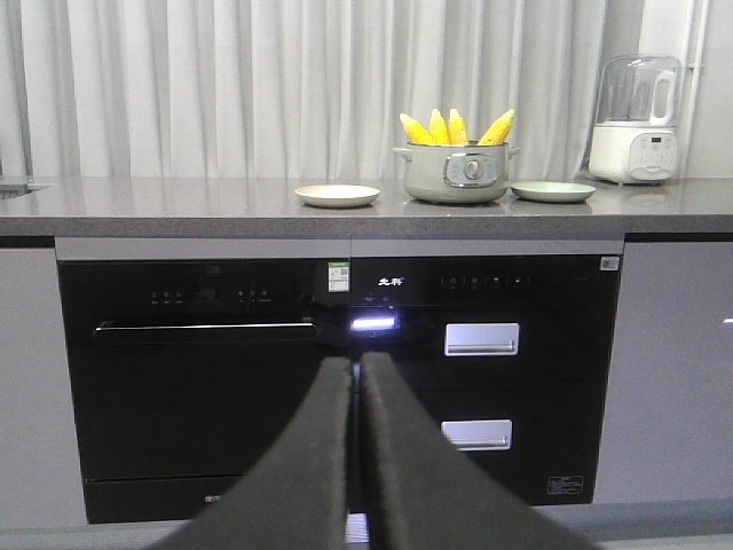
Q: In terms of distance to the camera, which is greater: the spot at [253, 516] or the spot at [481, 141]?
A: spot at [481, 141]
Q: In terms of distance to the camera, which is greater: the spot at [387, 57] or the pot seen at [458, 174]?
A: spot at [387, 57]
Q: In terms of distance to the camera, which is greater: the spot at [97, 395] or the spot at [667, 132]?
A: spot at [667, 132]
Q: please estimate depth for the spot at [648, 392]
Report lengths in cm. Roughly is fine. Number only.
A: 131
